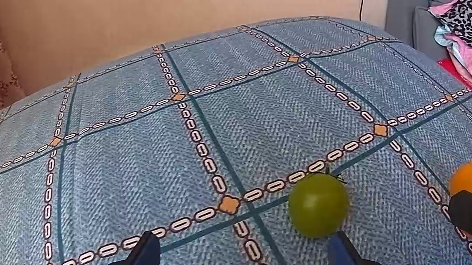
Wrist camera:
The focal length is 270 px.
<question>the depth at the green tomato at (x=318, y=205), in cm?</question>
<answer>12.9 cm</answer>
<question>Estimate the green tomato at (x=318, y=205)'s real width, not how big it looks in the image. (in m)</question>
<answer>0.033 m</answer>
